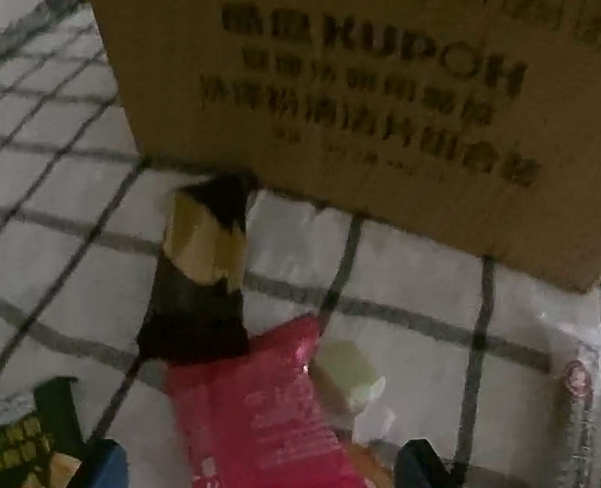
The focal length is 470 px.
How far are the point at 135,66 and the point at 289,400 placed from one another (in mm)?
152

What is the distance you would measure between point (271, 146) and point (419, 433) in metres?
0.12

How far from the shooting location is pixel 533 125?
5.32 inches

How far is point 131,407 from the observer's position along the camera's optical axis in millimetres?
150

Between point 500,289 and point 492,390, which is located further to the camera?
point 500,289

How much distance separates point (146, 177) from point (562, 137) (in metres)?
0.19

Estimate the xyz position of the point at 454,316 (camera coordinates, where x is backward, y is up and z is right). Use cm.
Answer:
(-17.4, -2.6, 6.0)

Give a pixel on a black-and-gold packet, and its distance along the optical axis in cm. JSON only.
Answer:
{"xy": [204, 264], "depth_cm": 17.2}

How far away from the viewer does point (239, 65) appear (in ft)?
0.55

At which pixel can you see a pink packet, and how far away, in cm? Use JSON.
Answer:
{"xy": [275, 449], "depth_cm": 12.1}

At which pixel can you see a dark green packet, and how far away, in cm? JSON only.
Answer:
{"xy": [24, 456], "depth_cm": 12.5}

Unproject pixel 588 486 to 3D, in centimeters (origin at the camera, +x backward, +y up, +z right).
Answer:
(-12.1, -7.5, 9.9)

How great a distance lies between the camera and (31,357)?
0.16 meters

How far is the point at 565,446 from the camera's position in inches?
4.97

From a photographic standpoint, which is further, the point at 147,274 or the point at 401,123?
the point at 147,274

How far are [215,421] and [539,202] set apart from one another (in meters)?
0.13

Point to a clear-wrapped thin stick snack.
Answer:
[574,425]

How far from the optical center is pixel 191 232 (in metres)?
0.19

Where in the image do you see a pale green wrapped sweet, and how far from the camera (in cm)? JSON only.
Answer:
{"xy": [350, 382], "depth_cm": 14.8}

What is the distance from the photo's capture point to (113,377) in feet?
0.52

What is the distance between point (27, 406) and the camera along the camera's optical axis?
137mm

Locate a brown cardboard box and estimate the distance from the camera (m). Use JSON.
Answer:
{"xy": [401, 55], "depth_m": 0.139}

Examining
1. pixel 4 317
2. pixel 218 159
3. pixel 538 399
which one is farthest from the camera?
pixel 218 159
